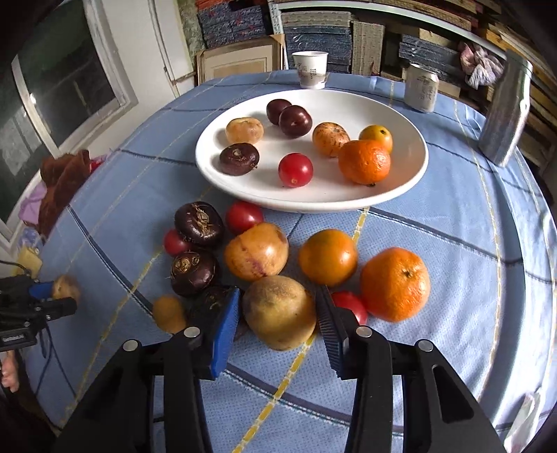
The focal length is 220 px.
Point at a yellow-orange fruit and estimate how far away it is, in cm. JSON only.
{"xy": [257, 251], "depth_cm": 12.7}
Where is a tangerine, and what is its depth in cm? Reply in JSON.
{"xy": [395, 284], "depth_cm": 10.4}
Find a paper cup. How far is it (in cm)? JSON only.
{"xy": [311, 70], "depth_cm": 32.9}
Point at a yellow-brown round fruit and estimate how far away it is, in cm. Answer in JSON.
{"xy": [279, 311], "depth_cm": 10.4}
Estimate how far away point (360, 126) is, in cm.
24.5
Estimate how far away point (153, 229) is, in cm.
20.2
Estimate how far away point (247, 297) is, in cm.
11.5
